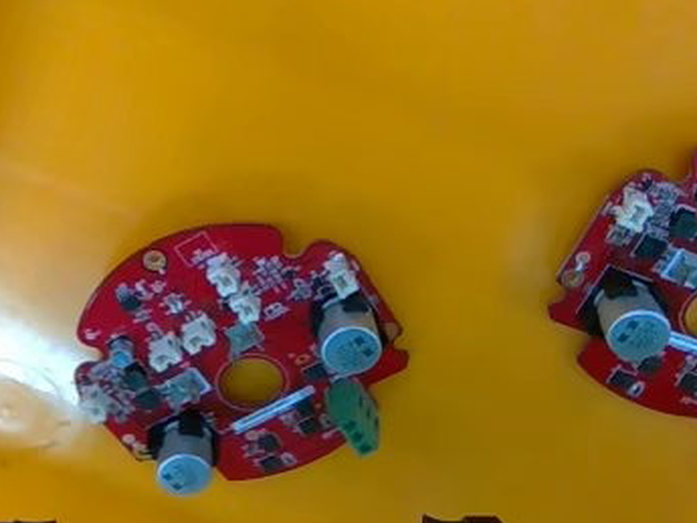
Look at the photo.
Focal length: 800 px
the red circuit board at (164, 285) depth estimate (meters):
0.219
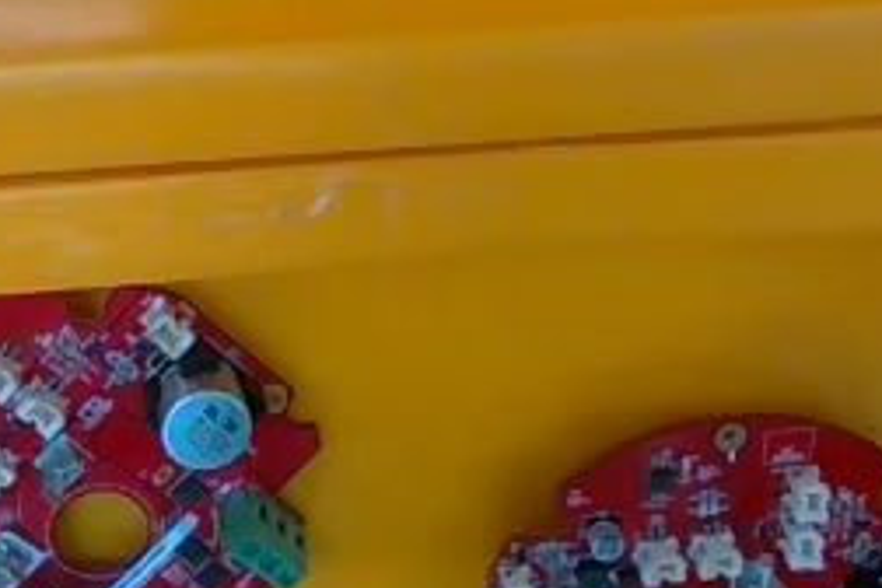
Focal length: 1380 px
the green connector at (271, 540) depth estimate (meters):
0.262
